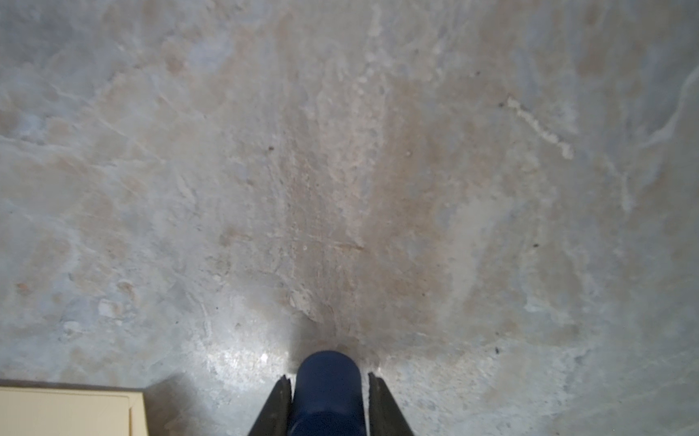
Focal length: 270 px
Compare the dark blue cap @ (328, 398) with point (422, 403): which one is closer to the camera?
The dark blue cap @ (328, 398)
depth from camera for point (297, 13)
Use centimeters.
Around 8.1cm
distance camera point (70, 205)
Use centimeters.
Around 8.6cm
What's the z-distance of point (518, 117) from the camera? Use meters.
Around 0.089m
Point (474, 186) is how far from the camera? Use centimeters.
Around 9.2cm
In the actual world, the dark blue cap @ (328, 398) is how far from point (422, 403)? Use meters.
Around 0.047m
